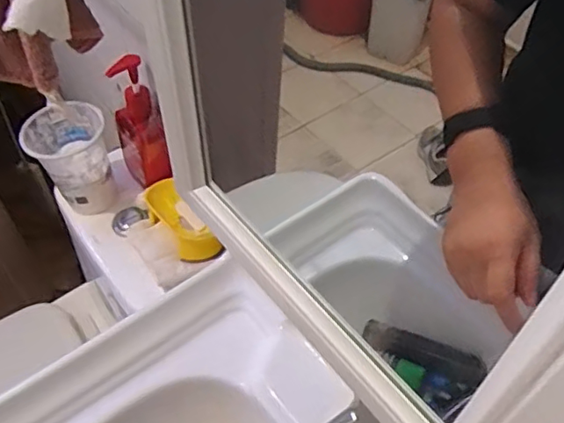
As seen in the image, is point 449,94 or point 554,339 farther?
point 449,94

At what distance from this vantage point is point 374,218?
874mm

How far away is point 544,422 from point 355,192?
648 mm

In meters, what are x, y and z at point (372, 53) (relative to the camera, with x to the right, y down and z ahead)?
(0.405, -0.702, 2.533)

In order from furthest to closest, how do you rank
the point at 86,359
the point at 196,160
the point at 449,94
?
the point at 86,359, the point at 449,94, the point at 196,160

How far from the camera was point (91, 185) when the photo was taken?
879mm

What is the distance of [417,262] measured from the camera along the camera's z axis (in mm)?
841

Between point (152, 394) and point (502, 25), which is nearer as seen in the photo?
point (502, 25)

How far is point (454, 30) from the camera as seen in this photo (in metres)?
0.594

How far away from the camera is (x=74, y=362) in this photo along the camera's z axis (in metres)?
0.719

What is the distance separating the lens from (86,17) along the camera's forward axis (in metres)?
0.521

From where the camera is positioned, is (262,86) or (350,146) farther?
(350,146)

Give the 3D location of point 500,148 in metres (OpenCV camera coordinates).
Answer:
(0.203, -0.058, 0.528)

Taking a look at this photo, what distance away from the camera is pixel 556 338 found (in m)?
0.212

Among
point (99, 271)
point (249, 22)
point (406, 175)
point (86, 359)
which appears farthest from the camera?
point (406, 175)

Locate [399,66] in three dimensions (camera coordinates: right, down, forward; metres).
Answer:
(0.513, -0.635, 2.487)

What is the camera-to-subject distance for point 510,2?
0.614m

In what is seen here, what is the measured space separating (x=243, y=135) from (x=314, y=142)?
641 mm

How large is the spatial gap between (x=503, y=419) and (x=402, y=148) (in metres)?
1.890

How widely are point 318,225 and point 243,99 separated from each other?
73.8 cm

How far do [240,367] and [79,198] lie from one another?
0.374m

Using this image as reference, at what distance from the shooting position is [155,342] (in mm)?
748

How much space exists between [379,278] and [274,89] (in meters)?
0.810
